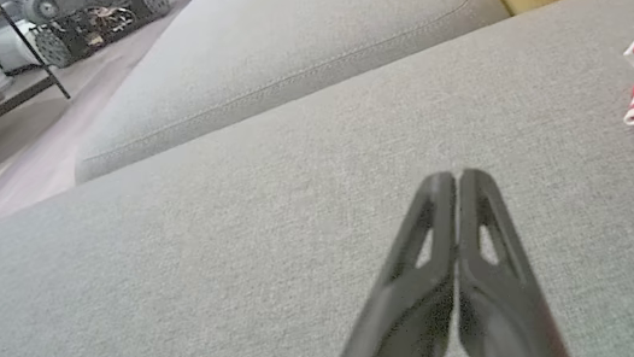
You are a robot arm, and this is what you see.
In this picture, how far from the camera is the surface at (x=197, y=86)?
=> 738 mm
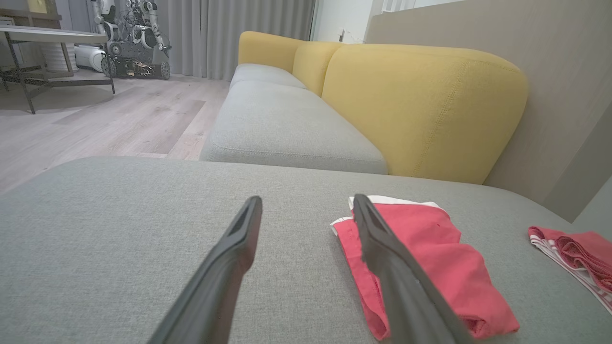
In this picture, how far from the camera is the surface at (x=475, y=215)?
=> 415 mm
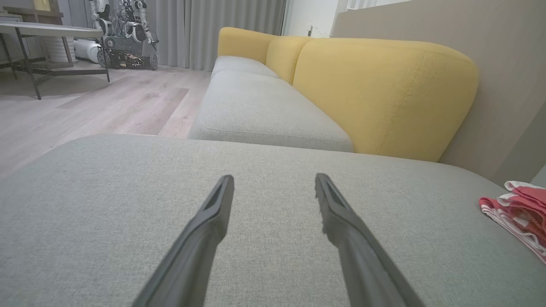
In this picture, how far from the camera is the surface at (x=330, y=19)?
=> 1698 mm
